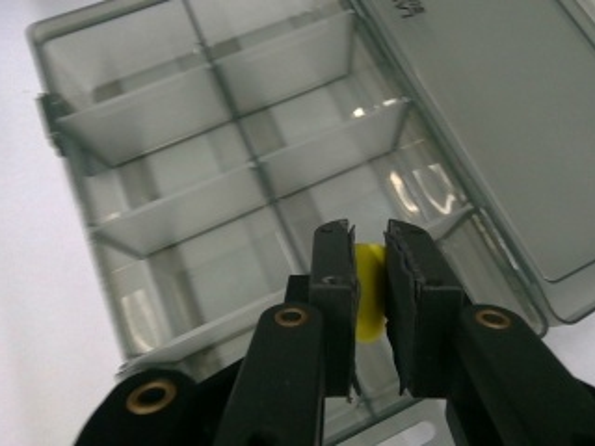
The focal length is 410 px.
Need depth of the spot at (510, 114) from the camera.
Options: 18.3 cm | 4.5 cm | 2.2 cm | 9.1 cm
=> 18.3 cm
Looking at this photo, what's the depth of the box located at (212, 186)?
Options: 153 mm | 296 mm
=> 153 mm
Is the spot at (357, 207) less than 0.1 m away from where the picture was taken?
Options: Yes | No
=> No
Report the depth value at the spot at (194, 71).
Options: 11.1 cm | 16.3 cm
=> 16.3 cm
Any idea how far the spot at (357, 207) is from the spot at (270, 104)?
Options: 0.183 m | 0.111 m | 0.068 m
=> 0.068 m
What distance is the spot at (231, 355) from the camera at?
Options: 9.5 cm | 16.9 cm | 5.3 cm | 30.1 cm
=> 16.9 cm
